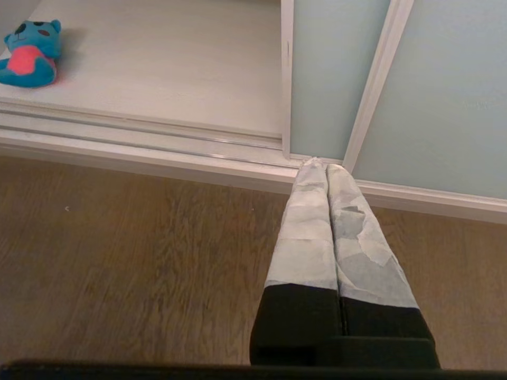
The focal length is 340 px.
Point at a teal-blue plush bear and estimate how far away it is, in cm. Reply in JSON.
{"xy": [26, 70], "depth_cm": 71.6}
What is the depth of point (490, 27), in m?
0.367
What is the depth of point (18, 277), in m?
0.659
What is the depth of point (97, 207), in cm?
72.8
